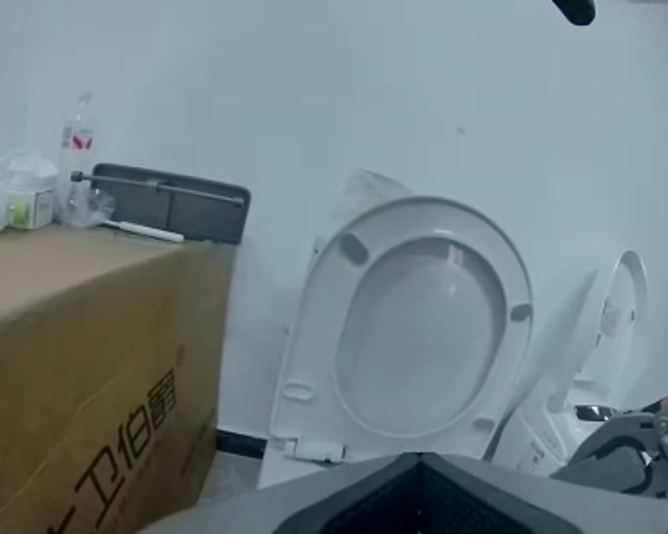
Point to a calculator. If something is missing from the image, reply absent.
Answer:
absent
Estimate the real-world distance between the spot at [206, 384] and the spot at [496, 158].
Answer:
I get 861 mm.
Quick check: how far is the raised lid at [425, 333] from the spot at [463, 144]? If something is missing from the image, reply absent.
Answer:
485 mm or so.
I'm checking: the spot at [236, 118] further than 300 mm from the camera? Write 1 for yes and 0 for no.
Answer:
1
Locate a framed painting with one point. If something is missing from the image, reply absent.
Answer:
absent
